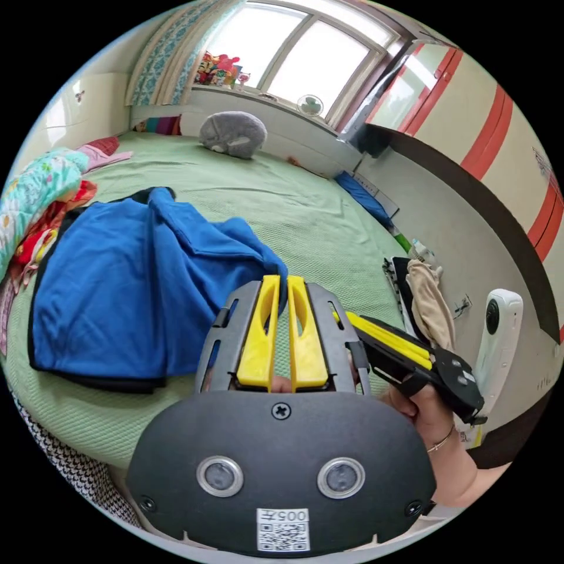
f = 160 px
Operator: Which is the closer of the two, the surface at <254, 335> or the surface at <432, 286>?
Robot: The surface at <254, 335>.
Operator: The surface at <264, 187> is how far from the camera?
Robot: About 578 millimeters.
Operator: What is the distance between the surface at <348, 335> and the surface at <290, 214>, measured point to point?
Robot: About 485 millimeters.
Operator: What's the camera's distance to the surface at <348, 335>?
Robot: About 80 millimeters.
